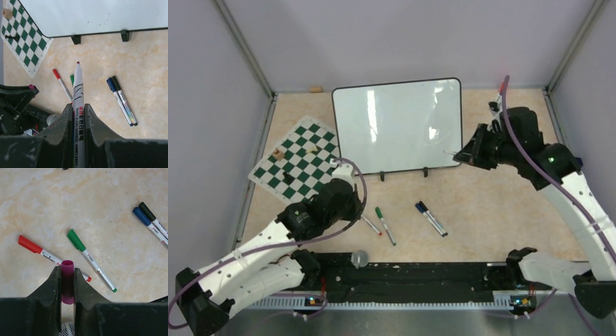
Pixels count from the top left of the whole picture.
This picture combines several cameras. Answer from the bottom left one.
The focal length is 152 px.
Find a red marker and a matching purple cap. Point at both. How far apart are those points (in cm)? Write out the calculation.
Red marker: pixel (32, 246), depth ≈ 23.9 cm
Matching purple cap: pixel (67, 279), depth ≈ 12.5 cm
Difference across the image ≈ 6.3 cm
Depth difference = 23.9 - 12.5 = 11.4 cm
Distance = sqrt(difference across the image^2 + depth difference^2) = sqrt(6.3^2 + 11.4^2) = 13.0 cm
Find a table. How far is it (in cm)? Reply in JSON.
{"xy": [112, 199], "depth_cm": 27.2}
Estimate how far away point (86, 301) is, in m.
0.07
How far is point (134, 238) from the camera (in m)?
0.29
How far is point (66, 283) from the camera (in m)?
0.13
